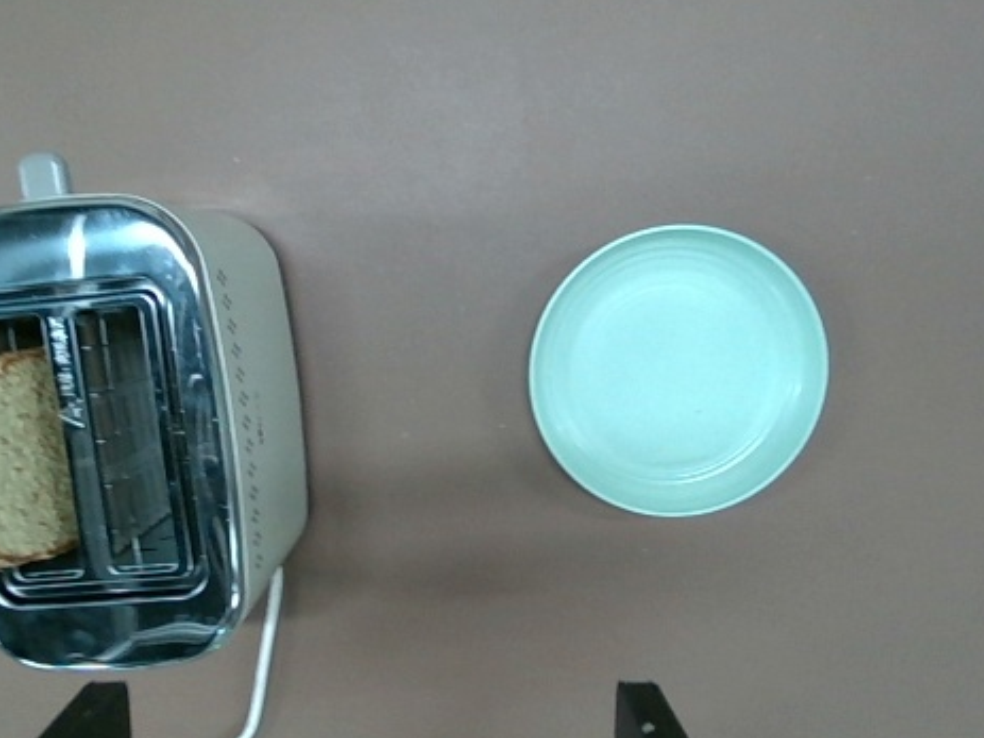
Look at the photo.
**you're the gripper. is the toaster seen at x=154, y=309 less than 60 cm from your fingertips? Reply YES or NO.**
YES.

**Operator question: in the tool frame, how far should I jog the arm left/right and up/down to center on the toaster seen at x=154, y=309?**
Left: 12.7 cm, up: 7.9 cm.

